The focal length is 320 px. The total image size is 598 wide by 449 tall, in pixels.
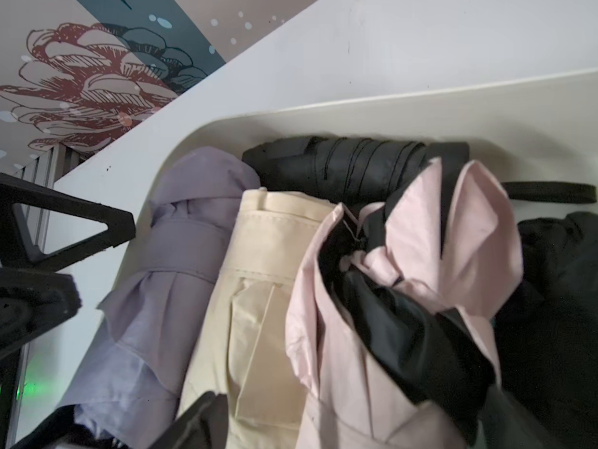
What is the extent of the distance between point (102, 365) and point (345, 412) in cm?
11.7

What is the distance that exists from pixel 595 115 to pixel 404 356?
0.530ft

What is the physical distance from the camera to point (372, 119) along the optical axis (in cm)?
19.3

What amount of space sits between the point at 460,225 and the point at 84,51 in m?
0.510

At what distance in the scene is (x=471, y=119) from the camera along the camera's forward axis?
0.557 feet

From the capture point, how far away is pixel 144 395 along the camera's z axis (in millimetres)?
152

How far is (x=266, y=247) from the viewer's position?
0.156 metres

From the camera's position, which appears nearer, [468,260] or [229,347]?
[468,260]

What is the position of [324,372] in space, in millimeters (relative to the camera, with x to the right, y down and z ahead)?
(10, 46, 109)

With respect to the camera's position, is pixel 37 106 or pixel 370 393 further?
pixel 37 106

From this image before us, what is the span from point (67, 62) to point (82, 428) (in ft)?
1.482

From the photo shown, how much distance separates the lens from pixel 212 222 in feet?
0.636

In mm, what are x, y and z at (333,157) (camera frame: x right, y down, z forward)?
(23, -39, 202)

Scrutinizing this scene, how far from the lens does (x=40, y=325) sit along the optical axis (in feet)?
0.478

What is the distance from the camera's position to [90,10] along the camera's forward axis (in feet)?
1.375

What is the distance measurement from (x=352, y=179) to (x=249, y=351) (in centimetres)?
10.8

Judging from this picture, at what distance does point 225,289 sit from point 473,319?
4.28 inches

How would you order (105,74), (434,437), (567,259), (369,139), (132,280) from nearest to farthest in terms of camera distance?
(434,437)
(567,259)
(132,280)
(369,139)
(105,74)

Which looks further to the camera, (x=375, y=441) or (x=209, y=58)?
(x=209, y=58)

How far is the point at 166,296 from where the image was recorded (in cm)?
16.9

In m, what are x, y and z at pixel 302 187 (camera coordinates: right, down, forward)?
(0.004, -0.023, 0.214)

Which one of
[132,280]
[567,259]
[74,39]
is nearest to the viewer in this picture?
[567,259]

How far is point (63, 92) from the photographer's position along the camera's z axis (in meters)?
0.488
